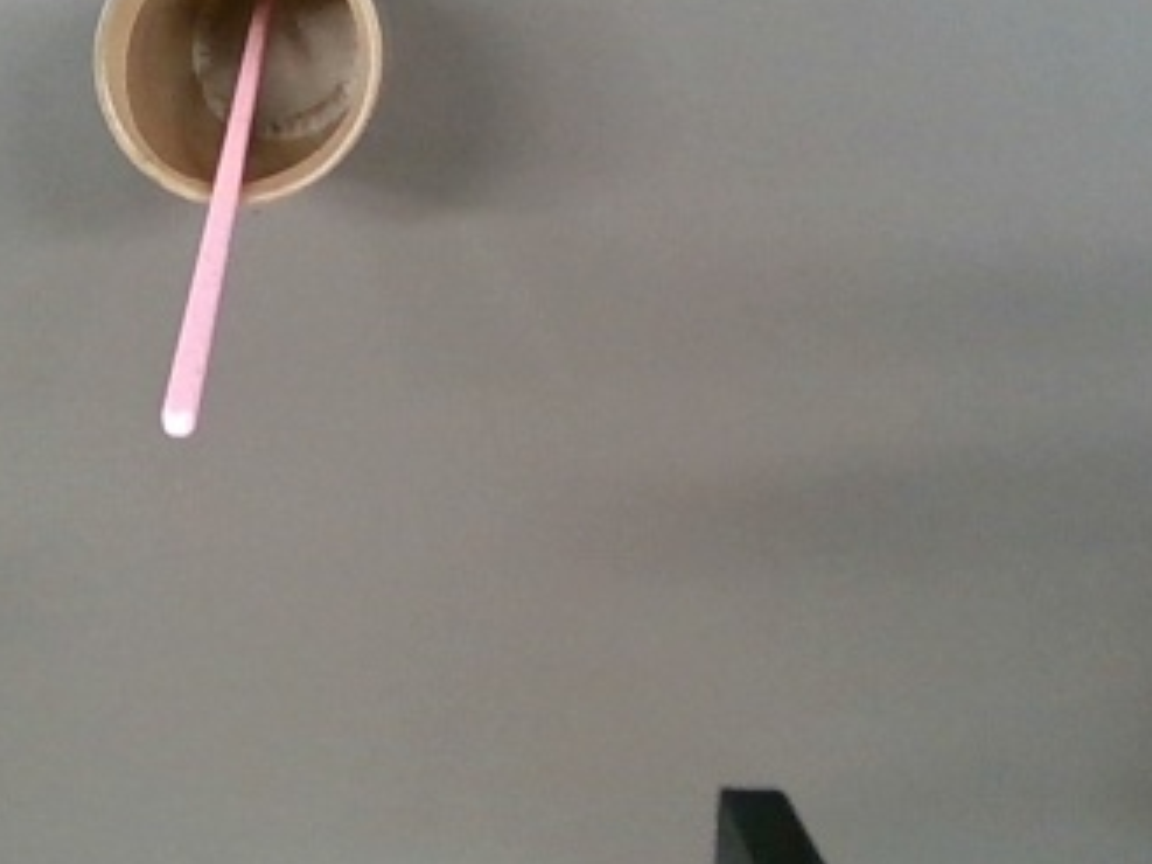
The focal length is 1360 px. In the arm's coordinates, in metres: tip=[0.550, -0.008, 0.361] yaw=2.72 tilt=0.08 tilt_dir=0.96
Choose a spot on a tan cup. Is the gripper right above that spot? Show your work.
Tan cup: pixel (327, 64)
Spot straight below the gripper: (394, 300)
Gap right in the image ≈ -0.023 m
Gap up in the image ≈ 0.088 m
Image right, in the arm's axes = (cos(yaw), sin(yaw)) = (cos(2.72), sin(2.72)) = (-0.912, 0.409)
Image up, in the arm's axes = (-sin(yaw), cos(yaw)) = (-0.409, -0.912)
Move = gap right × image right + gap up × image up = -0.023 × (-0.912, 0.409) + 0.088 × (-0.409, -0.912) = (-0.015, -0.090) m
Target = tip + move = (0.550, -0.008) + (-0.015, -0.090) = (0.535, -0.098) m
Length of the move = √((-0.015)² + (-0.090)²) = 0.091 m
Lined up (within 0.02 m)? 0.091 ≥ 0.02, so no
